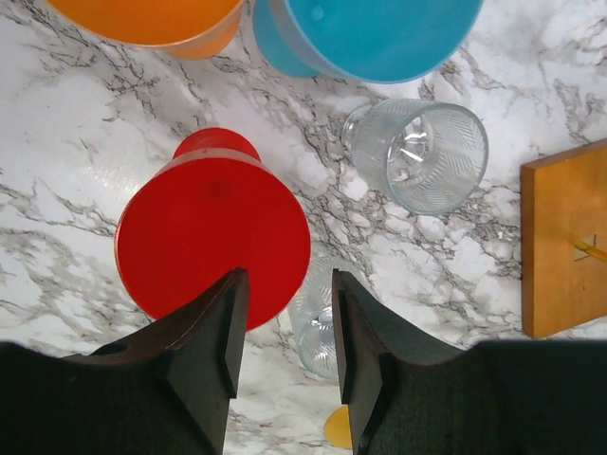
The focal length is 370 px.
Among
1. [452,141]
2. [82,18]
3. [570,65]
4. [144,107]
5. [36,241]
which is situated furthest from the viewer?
[570,65]

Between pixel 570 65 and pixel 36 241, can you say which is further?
pixel 570 65

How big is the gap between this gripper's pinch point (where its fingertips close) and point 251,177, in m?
0.045

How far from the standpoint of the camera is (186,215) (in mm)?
154

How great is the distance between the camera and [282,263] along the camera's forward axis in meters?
0.171

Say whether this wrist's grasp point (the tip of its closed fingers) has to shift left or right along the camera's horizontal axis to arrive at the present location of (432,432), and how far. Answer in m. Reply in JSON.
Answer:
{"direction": "right", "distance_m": 0.021}

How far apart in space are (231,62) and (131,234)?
187 millimetres

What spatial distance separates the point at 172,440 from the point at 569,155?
0.413m

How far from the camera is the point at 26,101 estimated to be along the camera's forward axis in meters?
0.267

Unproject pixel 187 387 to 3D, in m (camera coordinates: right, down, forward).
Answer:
(-0.023, 0.030, 0.071)

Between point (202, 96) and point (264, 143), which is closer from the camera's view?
point (202, 96)

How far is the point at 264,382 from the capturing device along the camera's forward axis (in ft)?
1.323

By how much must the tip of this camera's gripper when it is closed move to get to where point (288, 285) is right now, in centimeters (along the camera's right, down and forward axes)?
(-0.2, 0.6, 2.5)

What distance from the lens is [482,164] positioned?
0.229 metres

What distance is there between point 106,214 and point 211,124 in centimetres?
11.5

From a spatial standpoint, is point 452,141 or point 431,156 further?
point 431,156

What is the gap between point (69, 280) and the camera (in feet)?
1.054

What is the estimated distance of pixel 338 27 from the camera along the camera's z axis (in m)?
0.231

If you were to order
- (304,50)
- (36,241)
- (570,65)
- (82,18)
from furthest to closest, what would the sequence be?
(570,65), (36,241), (304,50), (82,18)

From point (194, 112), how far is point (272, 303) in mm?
186

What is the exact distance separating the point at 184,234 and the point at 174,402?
0.332 feet

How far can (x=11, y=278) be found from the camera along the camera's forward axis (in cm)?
31.2

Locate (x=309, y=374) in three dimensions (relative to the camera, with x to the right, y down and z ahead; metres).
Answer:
(0.003, 0.158, 0.411)

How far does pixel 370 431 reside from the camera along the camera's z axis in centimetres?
6.6

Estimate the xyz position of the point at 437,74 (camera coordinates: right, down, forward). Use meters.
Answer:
(0.112, -0.135, 0.316)

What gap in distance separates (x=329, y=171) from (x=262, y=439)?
1.062 ft

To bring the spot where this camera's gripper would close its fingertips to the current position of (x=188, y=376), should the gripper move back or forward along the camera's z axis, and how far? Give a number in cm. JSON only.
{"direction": "back", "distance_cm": 7.8}
